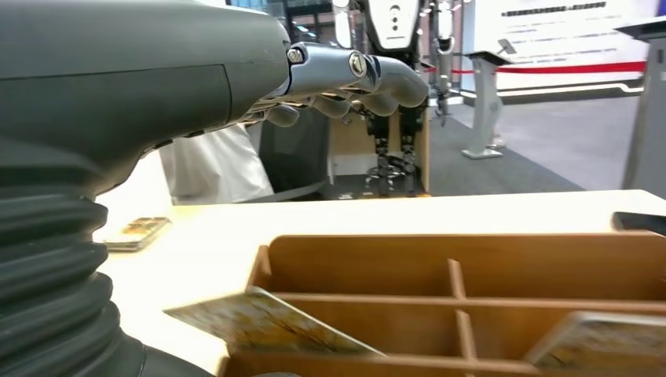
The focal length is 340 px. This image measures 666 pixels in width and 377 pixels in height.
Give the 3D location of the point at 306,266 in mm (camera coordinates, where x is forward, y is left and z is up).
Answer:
(176, 14, -39)

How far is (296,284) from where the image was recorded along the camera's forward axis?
0.180 metres

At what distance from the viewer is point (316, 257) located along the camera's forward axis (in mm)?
174

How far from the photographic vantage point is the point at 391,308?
0.141 meters

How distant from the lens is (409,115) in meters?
2.041

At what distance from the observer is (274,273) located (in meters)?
0.181

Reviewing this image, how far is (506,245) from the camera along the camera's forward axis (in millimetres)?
157

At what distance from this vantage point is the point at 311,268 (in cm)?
17.6

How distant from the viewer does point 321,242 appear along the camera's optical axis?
171mm

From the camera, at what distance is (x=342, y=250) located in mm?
170
